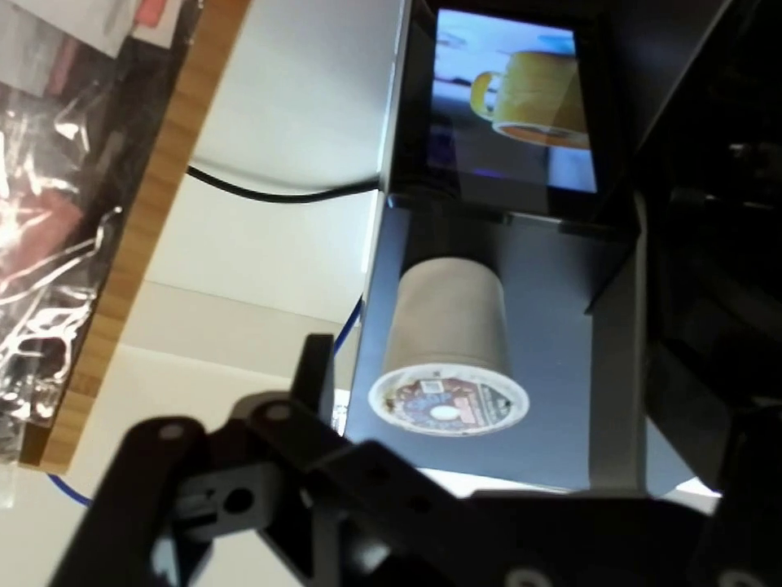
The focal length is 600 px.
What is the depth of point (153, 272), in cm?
78.9
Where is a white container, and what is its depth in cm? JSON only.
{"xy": [450, 326], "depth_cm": 18.0}
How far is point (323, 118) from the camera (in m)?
0.561
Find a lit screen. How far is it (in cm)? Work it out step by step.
Pixel: (511, 106)
Edges: (433, 88), (584, 111)
Apparent size = sqrt((584 - 433)**2 + (111 - 88)**2) = 153 px
Real size ~ 5.6 cm
Depth = focal length * real size / apparent size = 600 * 5.6 / 153 = 22.0 cm
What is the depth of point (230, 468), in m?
0.111
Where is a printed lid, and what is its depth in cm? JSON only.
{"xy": [450, 401], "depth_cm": 18.4}
